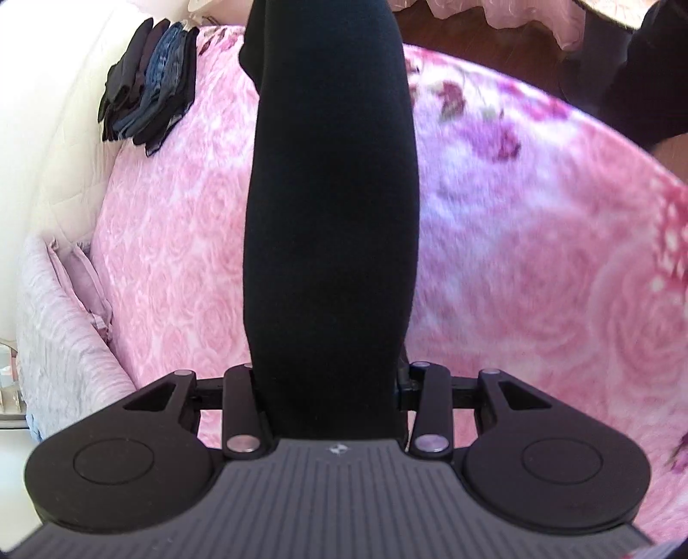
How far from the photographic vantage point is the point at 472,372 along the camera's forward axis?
0.262 metres

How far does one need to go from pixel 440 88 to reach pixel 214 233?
0.391m

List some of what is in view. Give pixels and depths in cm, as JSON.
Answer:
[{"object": "long black knit garment", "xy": [331, 193], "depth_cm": 7.8}, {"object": "pink rose bedspread", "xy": [537, 267], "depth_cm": 23.6}]

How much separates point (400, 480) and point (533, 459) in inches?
1.07

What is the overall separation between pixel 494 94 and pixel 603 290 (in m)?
0.216

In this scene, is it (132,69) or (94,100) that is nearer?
(132,69)

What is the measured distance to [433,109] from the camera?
0.970ft

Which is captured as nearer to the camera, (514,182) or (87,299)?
(514,182)

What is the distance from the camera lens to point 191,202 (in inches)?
21.24

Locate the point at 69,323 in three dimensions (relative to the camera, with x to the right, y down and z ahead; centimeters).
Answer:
(-65.5, 11.1, 56.8)

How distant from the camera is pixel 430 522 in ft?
0.124

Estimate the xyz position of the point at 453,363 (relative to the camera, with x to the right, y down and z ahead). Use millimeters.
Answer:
(105, 79, 274)

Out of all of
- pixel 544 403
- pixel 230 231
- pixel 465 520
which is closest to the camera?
pixel 465 520

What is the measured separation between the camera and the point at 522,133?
0.245 m

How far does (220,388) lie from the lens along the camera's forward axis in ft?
0.284

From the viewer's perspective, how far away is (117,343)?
2.393 ft

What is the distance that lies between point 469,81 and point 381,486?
0.361m

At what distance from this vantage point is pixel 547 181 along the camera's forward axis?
0.231 m
